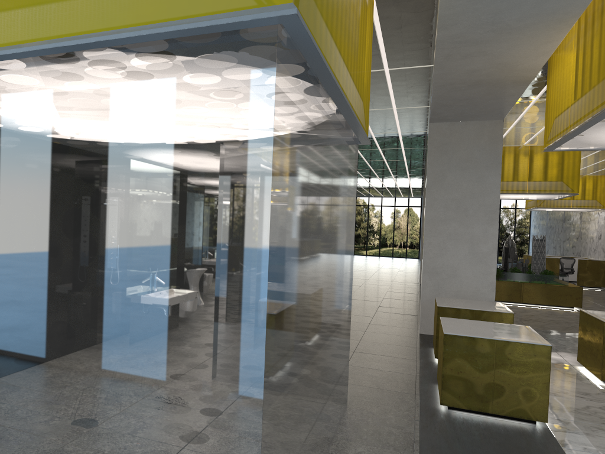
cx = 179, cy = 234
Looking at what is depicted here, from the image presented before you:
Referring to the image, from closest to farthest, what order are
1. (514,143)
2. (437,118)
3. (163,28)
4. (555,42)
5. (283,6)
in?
(283,6) → (163,28) → (555,42) → (437,118) → (514,143)

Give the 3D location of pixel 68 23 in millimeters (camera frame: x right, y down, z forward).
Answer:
(-820, -1565, 3745)

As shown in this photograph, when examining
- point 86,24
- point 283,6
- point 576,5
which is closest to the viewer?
point 283,6

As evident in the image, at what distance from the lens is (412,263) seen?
136ft

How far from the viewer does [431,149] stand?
12.8m

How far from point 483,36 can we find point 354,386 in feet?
18.4

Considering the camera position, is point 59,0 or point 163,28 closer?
point 163,28

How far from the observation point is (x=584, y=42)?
7.01 meters

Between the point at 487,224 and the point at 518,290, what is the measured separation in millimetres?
8762

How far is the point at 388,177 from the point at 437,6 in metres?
25.9

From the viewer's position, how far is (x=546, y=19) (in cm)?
642

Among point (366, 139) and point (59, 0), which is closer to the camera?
point (59, 0)

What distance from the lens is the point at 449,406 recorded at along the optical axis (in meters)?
7.26

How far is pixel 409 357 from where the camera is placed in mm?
10362

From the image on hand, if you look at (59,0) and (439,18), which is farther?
(439,18)

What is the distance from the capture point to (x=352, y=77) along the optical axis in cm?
559

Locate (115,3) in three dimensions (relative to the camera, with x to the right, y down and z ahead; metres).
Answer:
(-0.45, -1.63, 3.57)

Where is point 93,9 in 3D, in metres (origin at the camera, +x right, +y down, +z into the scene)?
(-0.62, -1.63, 3.65)

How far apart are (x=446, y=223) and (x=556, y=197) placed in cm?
1094

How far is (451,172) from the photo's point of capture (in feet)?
41.3

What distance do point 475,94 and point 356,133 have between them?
5143 millimetres

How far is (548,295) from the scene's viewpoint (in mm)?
18484

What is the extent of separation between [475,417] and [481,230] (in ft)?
21.7
